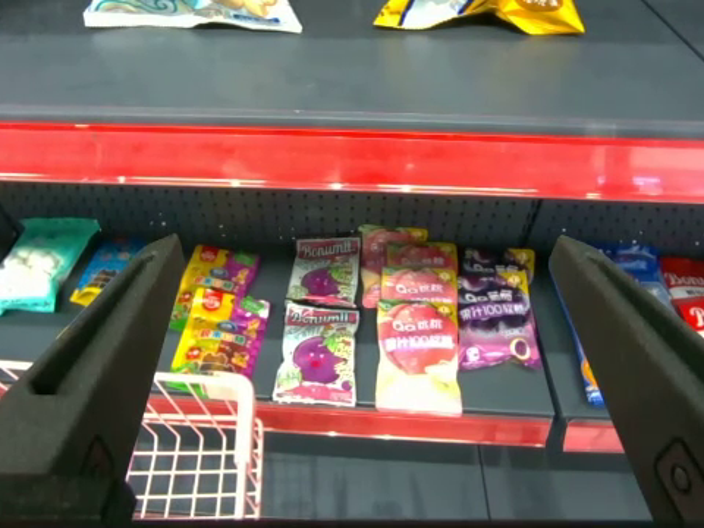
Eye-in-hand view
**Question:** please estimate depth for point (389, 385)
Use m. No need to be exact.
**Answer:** About 0.64 meters.

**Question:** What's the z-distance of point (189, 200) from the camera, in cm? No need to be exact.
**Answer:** About 78 centimeters.

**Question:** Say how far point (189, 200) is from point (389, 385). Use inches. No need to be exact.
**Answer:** About 17 inches.

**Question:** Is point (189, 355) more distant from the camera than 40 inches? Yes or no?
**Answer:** No.

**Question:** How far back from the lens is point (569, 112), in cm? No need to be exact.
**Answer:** About 33 centimeters.

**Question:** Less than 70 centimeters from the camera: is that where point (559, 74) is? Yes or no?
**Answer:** Yes.

